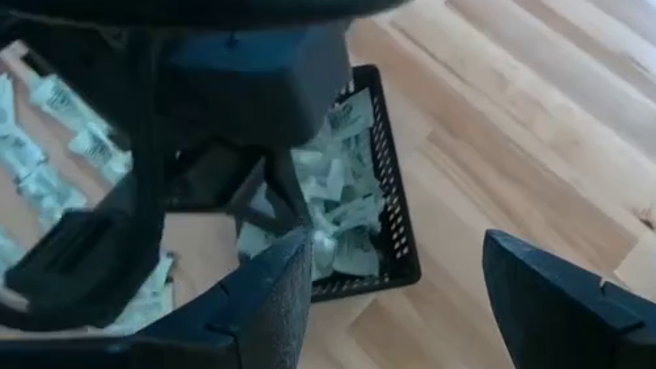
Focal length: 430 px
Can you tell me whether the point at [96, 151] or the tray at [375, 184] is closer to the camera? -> The tray at [375, 184]
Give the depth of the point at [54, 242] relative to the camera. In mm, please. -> 157mm
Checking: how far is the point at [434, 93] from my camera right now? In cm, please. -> 34.9cm
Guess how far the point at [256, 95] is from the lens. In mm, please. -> 140mm
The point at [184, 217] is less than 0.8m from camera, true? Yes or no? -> Yes
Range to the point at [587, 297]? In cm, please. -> 6.7cm
